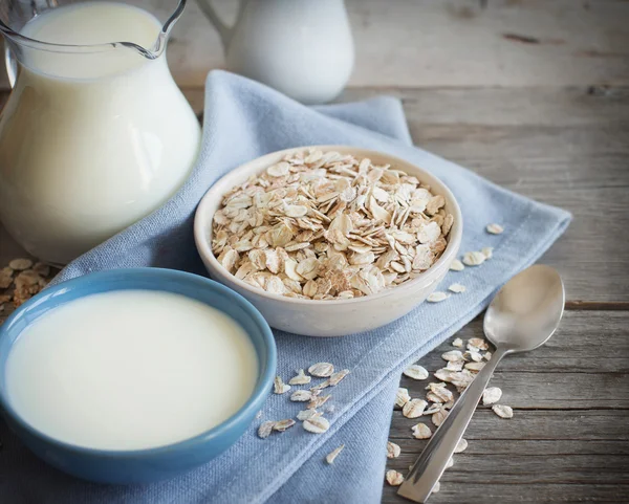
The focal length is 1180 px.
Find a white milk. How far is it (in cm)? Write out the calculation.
Location: (131, 370)
Endpoints: (5, 378), (257, 362)
Apparent size = sqrt((257 - 5)^2 + (378 - 362)^2) = 253 px
Actual size ≈ 9.2 cm
Depth = focal length * actual size / apparent size = 1180 * 9.2 / 253 = 42.9 cm
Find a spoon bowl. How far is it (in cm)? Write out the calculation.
Location: (525, 310)
Endpoints: (496, 347), (556, 270)
Apparent size = sqrt((556 - 496)^2 + (347 - 270)^2) = 98 px
Actual size ≈ 4.1 cm
Depth = focal length * actual size / apparent size = 1180 * 4.1 / 98 = 49.4 cm
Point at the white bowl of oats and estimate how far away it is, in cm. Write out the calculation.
Location: (328, 238)
Endpoints: (194, 232), (460, 240)
Apparent size = sqrt((460 - 194)^2 + (240 - 232)^2) = 266 px
Actual size ≈ 10.9 cm
Depth = focal length * actual size / apparent size = 1180 * 10.9 / 266 = 48.4 cm
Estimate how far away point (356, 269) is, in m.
0.470
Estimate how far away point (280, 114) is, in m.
0.561
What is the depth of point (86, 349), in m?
0.439
